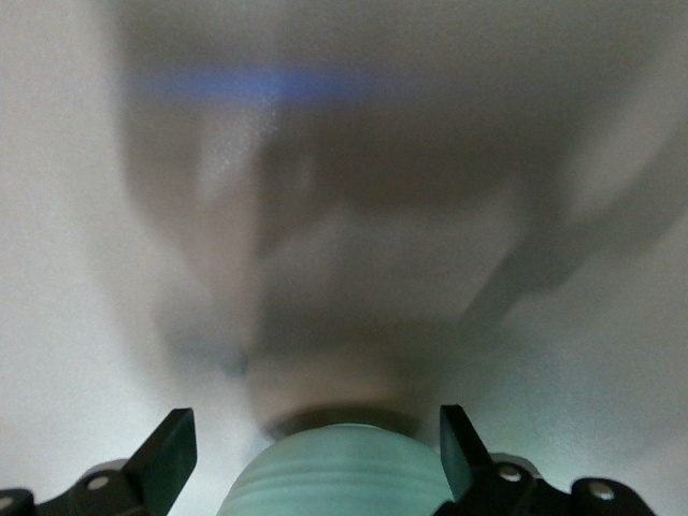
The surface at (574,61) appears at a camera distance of 93 mm.
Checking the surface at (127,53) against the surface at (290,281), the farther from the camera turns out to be the surface at (290,281).
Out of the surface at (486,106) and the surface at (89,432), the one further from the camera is the surface at (89,432).
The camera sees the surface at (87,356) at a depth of 178 mm.
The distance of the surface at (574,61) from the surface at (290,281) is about 101 mm.
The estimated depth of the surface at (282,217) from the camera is 125 mm.
